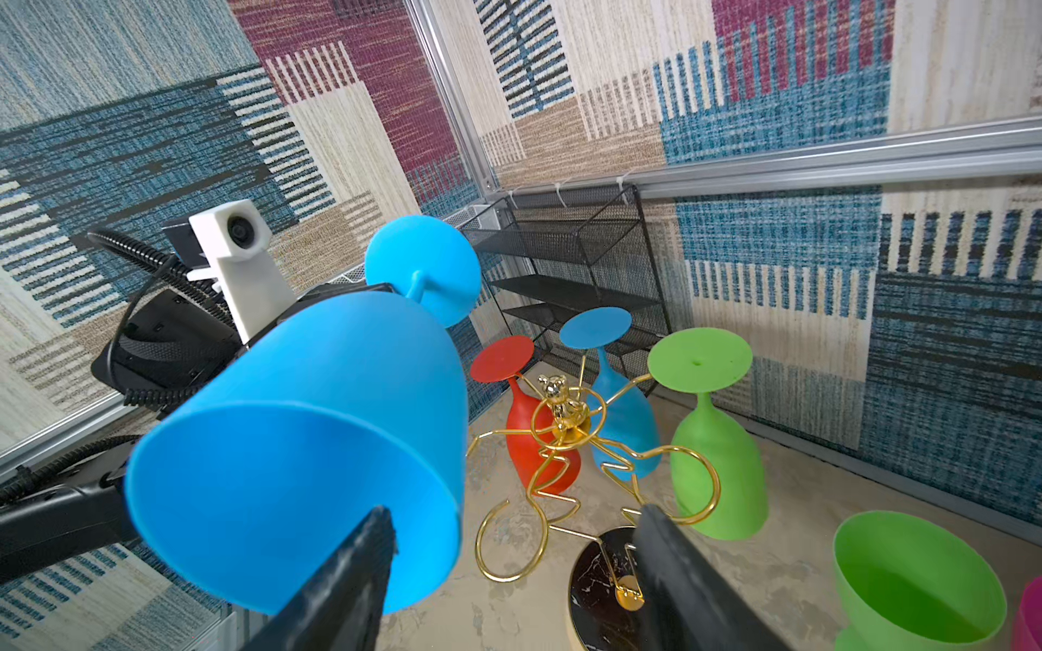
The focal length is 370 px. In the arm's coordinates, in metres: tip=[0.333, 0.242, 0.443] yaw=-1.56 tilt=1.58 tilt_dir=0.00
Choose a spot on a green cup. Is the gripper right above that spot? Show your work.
Green cup: pixel (920, 591)
Spot straight below the gripper: below the picture
Offset right in the picture ~ 0.229 m
Offset up in the picture ~ 0.105 m
Picture right, in the arm's axes = (cos(yaw), sin(yaw)) = (cos(-1.56), sin(-1.56)) = (0.011, -1.000)
Picture up, in the arm's axes = (-sin(yaw), cos(yaw)) = (1.000, 0.011)
Move = offset right * picture right + offset up * picture up = 0.229 * (0.011, -1.000) + 0.105 * (1.000, 0.011) = (0.108, -0.228) m
Target = tip + move = (0.333, 0.242) + (0.108, -0.228) = (0.441, 0.014) m
Length of the move = sqrt(0.108**2 + (-0.228)**2) = 0.252 m
Lined up (within 0.02 m)? 0.252 >= 0.02, so no
